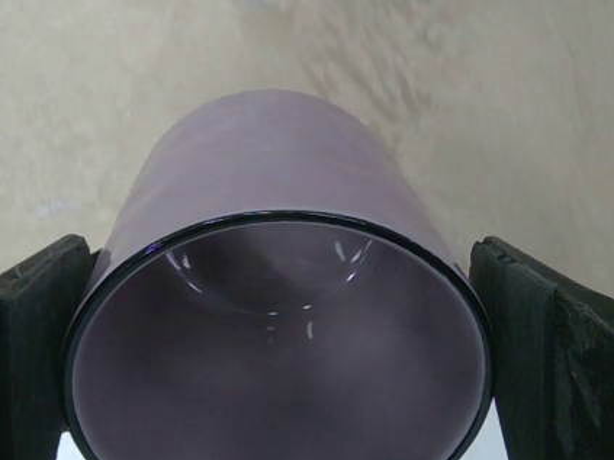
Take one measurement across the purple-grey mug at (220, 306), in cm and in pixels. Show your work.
Physical span: about 7.5 cm
Edge pixels: (80, 306), (481, 306)
Span in the image = 481 - 80 = 401 px
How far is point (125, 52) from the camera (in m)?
0.25
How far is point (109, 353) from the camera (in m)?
0.14
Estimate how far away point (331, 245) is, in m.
0.19
